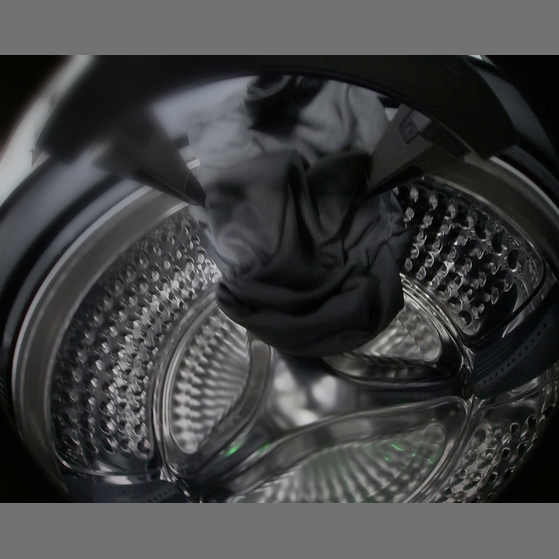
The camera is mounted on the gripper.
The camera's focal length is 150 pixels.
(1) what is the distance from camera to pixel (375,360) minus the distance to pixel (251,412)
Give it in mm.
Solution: Approximately 25 mm.
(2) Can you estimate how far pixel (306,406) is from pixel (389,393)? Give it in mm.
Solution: Close to 96 mm.
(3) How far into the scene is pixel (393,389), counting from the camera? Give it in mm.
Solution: 123 mm from the camera.
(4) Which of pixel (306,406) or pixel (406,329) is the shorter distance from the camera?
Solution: pixel (306,406)
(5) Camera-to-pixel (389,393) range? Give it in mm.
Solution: That's 121 mm.
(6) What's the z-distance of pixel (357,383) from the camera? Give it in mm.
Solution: The camera is 137 mm from pixel (357,383).
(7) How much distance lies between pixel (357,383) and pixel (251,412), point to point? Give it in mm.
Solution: 121 mm or so.
